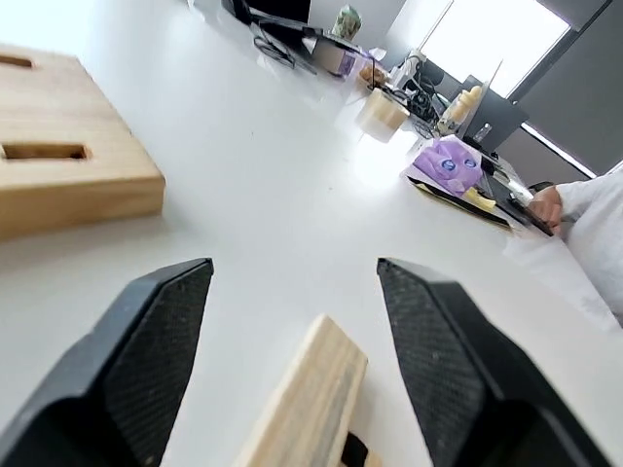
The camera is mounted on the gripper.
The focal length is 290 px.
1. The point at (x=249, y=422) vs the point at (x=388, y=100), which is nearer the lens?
point at (x=249, y=422)
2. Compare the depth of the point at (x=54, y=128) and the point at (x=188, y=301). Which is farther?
point at (x=54, y=128)
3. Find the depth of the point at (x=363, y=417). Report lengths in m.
0.150
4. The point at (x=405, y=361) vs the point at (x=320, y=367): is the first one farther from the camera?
no
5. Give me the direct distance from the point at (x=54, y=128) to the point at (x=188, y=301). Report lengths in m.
0.133
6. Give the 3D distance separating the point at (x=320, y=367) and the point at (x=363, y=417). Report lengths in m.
0.038
